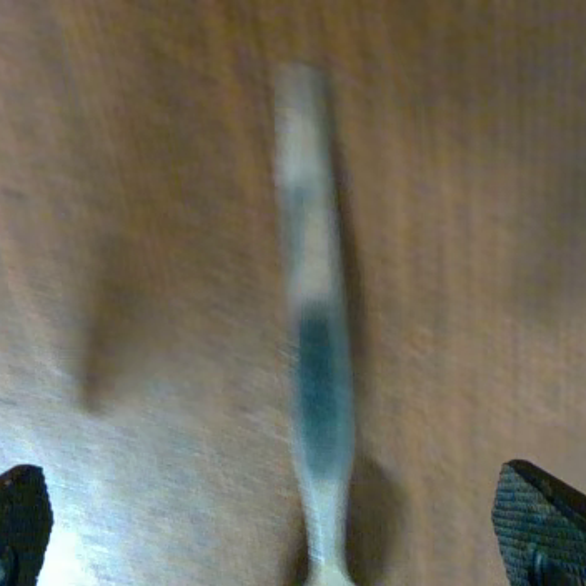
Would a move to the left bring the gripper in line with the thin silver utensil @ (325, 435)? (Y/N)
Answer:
N.
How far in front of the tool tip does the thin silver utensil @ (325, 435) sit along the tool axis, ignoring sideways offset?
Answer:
Approx. 1.0 in.
